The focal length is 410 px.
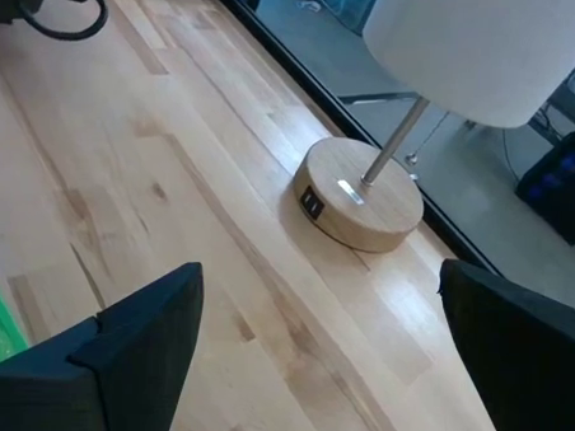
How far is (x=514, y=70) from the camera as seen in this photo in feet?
0.882

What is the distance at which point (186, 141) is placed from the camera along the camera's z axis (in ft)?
1.385

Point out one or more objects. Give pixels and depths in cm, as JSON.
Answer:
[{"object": "lamp", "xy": [359, 209], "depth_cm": 40.5}]

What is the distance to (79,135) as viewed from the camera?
0.372 meters

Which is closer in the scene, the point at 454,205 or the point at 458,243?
the point at 458,243

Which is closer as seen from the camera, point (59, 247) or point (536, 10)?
point (536, 10)

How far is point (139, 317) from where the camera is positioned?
0.244 ft

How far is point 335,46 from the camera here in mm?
2999

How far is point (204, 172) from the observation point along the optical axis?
40.3 cm

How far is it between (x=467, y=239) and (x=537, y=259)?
7.051 ft

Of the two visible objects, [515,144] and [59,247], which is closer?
[59,247]

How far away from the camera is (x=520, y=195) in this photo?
264.5 centimetres

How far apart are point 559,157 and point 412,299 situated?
8.397 ft

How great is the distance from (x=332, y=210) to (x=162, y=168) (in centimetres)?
16.4

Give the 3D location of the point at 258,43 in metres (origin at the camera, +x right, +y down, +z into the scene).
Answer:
(-0.043, -0.260, 0.627)

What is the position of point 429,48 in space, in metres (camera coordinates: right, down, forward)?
(0.095, -0.112, 0.275)

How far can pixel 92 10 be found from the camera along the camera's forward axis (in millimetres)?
511

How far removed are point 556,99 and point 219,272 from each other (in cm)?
299.2
